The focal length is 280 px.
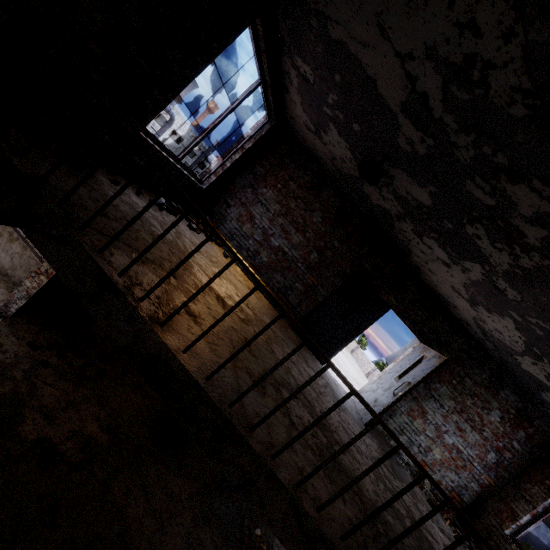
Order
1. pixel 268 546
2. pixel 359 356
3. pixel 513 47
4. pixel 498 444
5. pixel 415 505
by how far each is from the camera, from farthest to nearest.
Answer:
pixel 359 356
pixel 498 444
pixel 268 546
pixel 415 505
pixel 513 47

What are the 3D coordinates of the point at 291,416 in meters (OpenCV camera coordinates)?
(0.18, 1.51, 2.94)

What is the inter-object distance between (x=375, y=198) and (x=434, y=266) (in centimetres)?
184

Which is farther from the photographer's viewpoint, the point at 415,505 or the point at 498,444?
the point at 498,444

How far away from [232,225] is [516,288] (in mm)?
5664

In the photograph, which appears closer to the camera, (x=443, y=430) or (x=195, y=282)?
(x=195, y=282)

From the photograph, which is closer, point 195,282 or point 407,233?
point 195,282

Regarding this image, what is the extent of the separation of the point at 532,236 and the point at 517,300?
5.08 feet

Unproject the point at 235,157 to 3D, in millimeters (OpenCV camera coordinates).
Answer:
(-893, -2679, 6281)

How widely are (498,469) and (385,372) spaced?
3500 mm

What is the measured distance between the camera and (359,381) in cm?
1101

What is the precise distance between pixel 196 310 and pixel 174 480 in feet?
15.3

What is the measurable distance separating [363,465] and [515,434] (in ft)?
18.0

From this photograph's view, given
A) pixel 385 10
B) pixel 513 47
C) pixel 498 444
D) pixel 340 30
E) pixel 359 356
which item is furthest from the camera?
pixel 359 356

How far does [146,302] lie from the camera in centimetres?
221

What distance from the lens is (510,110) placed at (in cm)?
221

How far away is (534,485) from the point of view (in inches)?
245

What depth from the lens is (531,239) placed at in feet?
9.82

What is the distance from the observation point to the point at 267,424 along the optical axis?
238 cm

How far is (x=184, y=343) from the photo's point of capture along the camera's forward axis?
2223 mm

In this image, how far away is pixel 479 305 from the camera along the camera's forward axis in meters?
5.19

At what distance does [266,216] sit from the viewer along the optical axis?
274 inches

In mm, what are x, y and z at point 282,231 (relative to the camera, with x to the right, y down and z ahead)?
(184, -1092, 6922)
